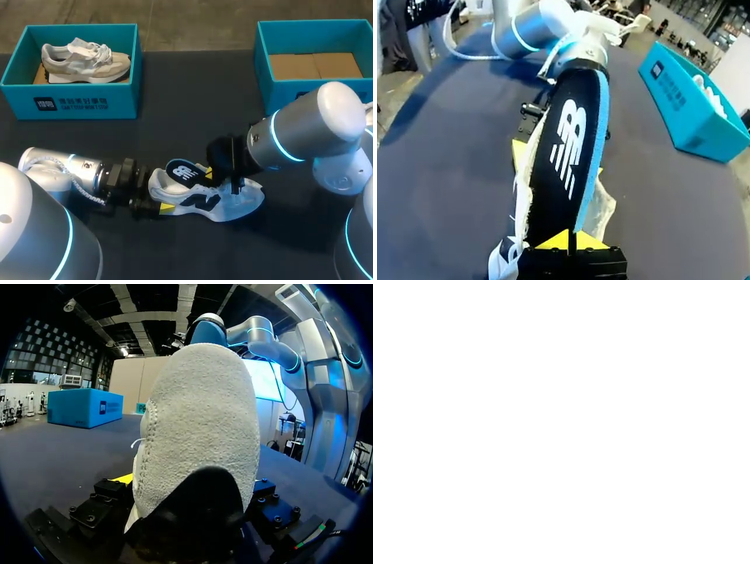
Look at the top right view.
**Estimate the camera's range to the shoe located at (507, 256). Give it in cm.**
15.2 cm

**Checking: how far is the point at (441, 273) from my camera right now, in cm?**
12.5 cm

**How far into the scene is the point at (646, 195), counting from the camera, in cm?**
25.9 cm

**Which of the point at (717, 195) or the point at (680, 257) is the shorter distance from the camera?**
the point at (680, 257)

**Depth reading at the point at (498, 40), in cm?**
30.5 cm

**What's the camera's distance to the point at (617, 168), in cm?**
27.9 cm

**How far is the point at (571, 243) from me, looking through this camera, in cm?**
8.9 cm

